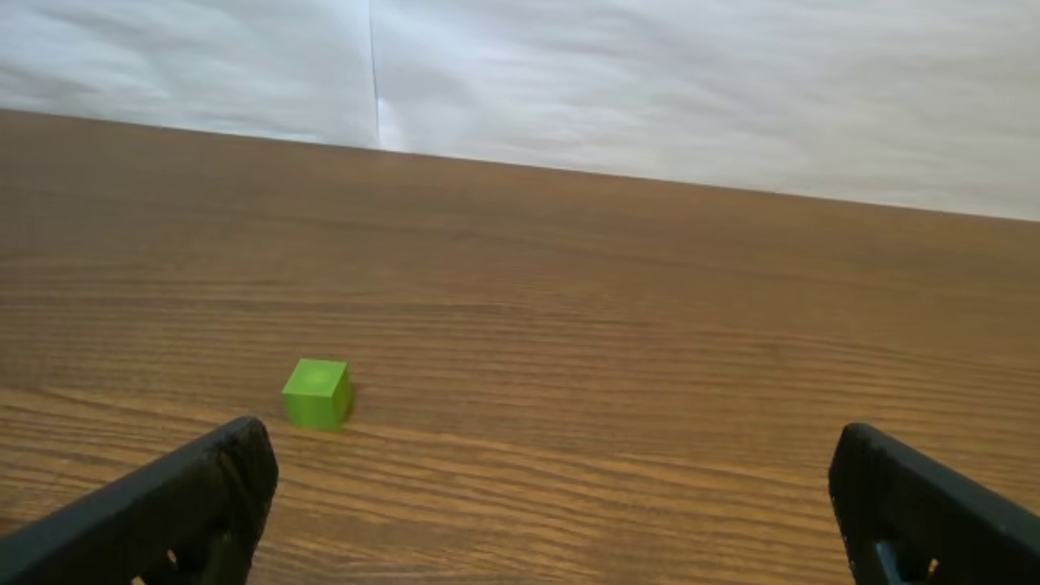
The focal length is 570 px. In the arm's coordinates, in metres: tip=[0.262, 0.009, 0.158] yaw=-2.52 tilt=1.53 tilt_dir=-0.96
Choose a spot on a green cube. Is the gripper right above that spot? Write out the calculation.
Green cube: pixel (317, 387)
Where the gripper would land: below the picture
Offset right in the picture ≈ -0.116 m
Offset up in the picture ≈ 0.159 m
Picture right, in the arm's axes = (cos(yaw), sin(yaw)) = (cos(-2.52), sin(-2.52)) = (-0.813, -0.582)
Picture up, in the arm's axes = (-sin(yaw), cos(yaw)) = (0.582, -0.813)
Move = offset right * picture right + offset up * picture up = -0.116 * (-0.813, -0.582) + 0.159 * (0.582, -0.813) = (0.187, -0.062) m
New position = tip + move = (0.262, 0.009) + (0.187, -0.062) = (0.449, -0.053) m
Distance to move = sqrt(0.187^2 + (-0.062)^2) = 0.197 m
Lined up (within 0.02 m)? 0.197 >= 0.02, so no
